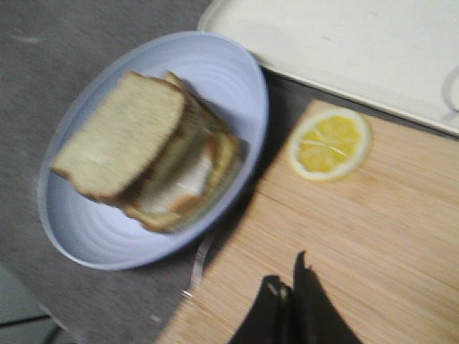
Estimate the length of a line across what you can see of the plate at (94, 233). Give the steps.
Physical span ~ 22.4 cm
Opposite edges: (57, 248), (250, 55)
Span in the image = sqrt((250 - 57)**2 + (248 - 55)**2) = 273 px
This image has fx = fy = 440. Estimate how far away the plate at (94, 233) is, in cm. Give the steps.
Distance from the camera = focal length * physical span / span in the image = 440 * 22.4 / 273 = 36.1 cm
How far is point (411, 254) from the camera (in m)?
0.265
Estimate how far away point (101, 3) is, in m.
0.540
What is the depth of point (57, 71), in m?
0.518
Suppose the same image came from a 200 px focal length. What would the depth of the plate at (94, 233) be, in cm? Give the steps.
Distance from the camera = focal length * physical span / span in the image = 200 * 22.4 / 273 = 16.4 cm
